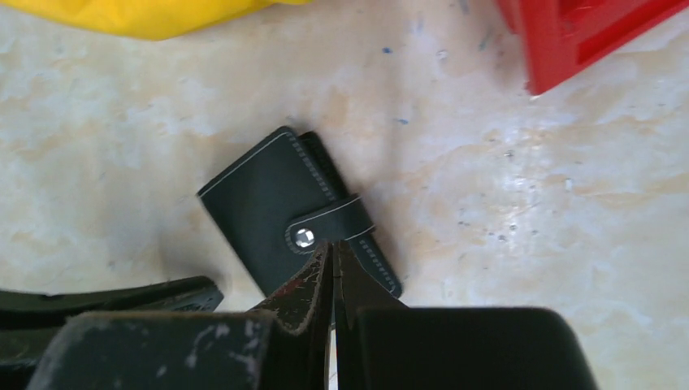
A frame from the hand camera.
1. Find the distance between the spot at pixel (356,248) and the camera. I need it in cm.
18.3 cm
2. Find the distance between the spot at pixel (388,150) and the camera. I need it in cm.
18.0 cm
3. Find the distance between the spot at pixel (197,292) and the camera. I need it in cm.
21.2 cm
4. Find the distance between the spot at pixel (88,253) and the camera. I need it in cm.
25.0 cm
